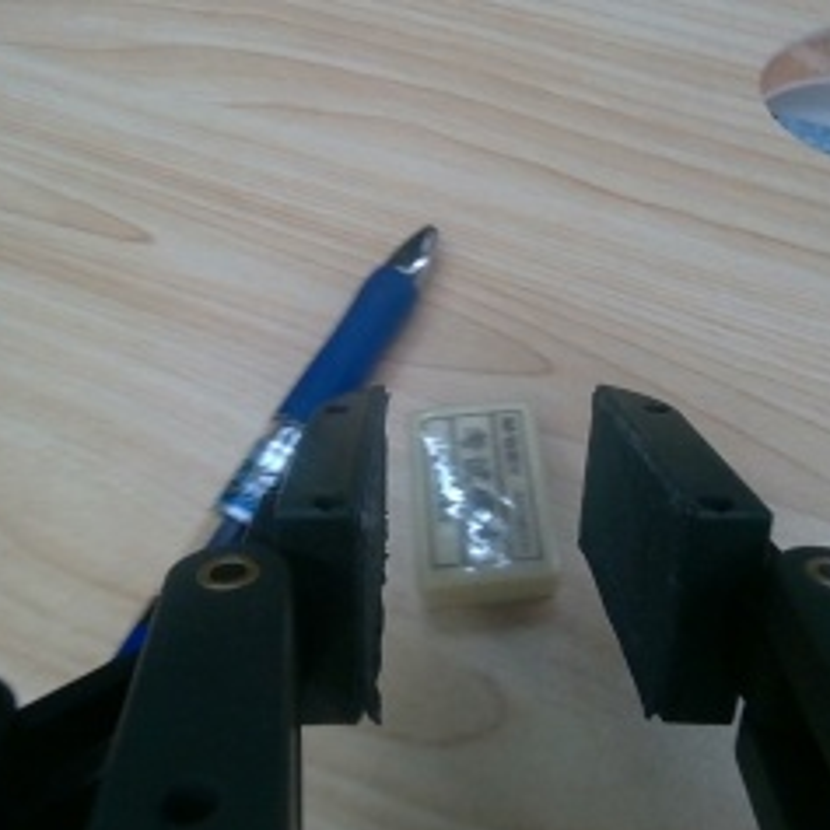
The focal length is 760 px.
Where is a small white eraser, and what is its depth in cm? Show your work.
Position in the image: (478, 509)
Edge pixels: (486, 407), (486, 600)
Apparent size = 600 - 407 = 193 px
True size ≈ 3.3 cm
Depth = focal length · true size / apparent size = 760 · 3.3 / 193 = 13.0 cm
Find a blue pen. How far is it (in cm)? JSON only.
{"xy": [348, 362], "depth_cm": 14.6}
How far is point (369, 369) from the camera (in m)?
0.15
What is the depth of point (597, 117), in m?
0.18
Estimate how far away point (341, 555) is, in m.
0.08
